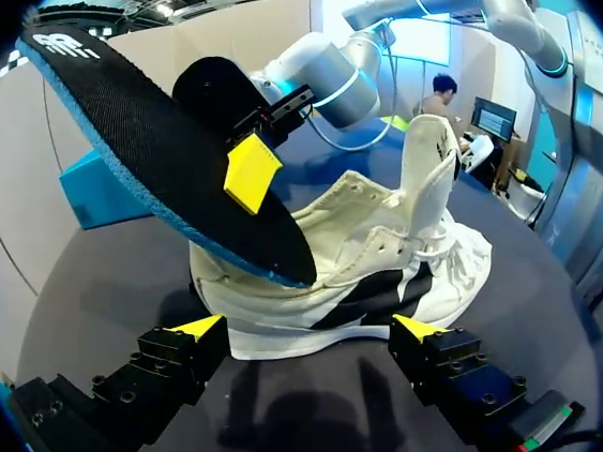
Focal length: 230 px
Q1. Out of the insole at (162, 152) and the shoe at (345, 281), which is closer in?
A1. The insole is closest.

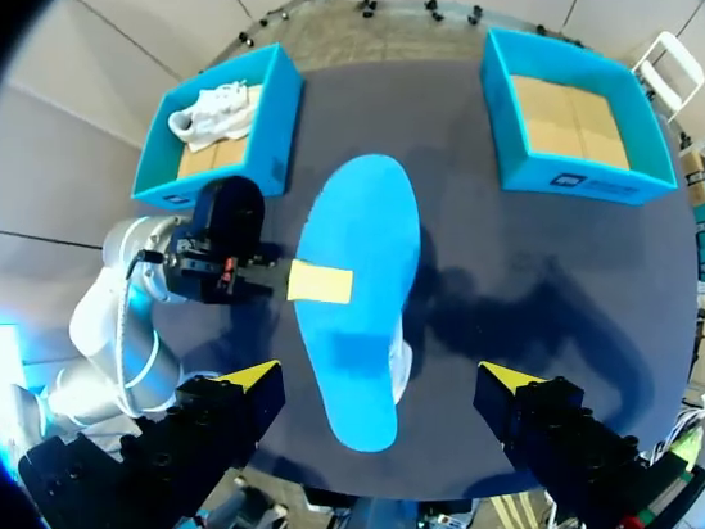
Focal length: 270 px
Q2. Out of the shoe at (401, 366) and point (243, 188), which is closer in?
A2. Point (243, 188) is closest.

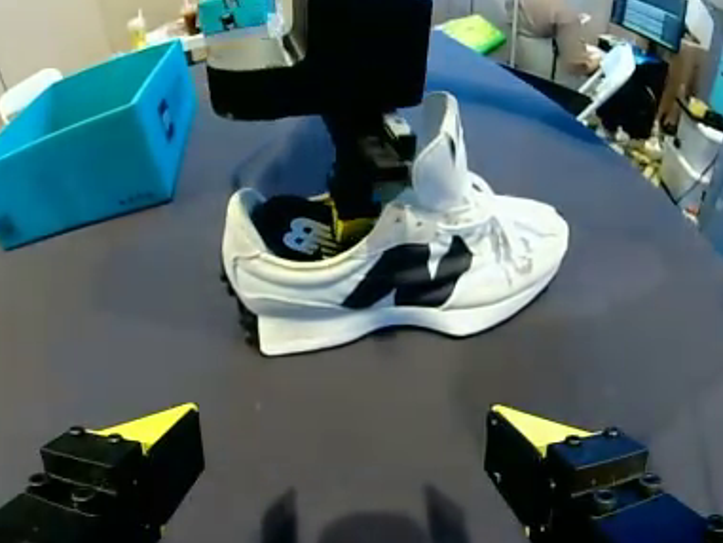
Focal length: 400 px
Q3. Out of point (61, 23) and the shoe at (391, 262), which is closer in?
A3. The shoe at (391, 262) is closest.

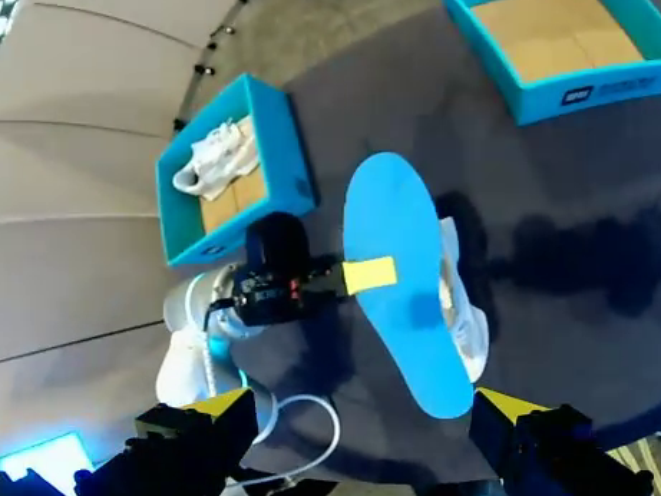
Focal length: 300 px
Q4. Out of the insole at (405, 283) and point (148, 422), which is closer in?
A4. Point (148, 422) is closest.

